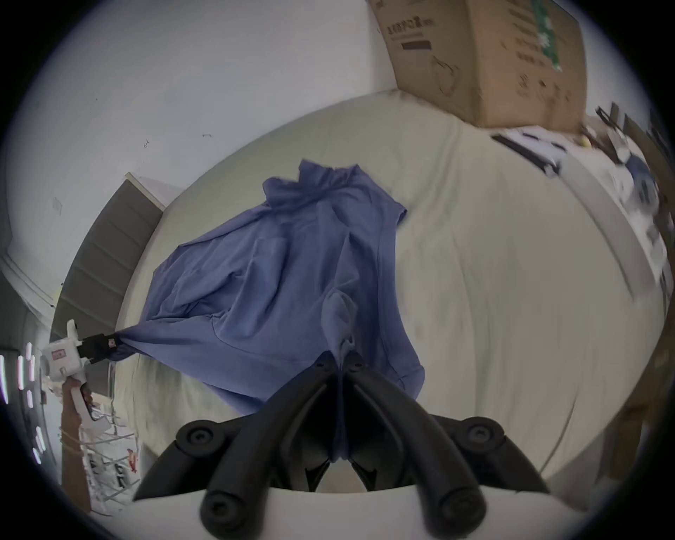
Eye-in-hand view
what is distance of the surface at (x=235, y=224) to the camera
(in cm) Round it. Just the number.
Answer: 34
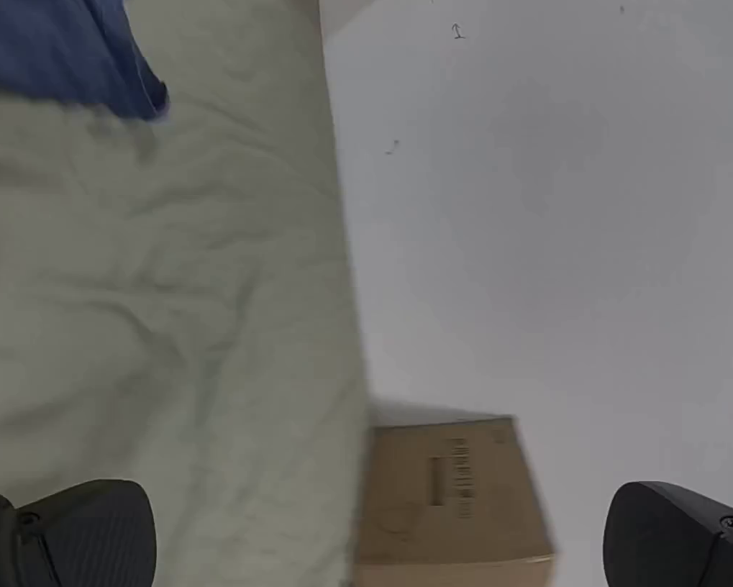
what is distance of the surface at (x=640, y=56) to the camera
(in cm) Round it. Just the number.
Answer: 93
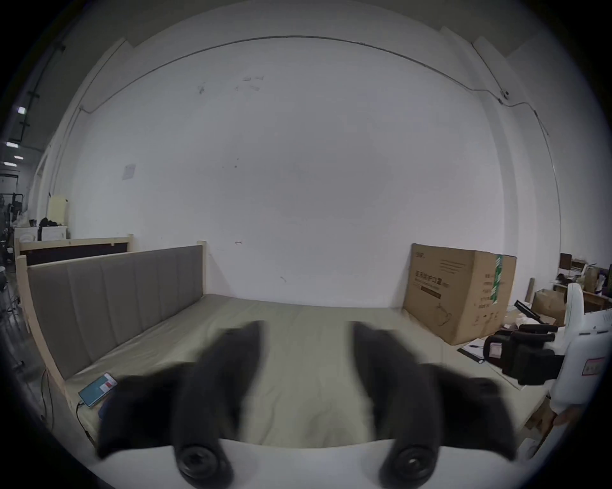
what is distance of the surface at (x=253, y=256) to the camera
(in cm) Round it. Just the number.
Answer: 120
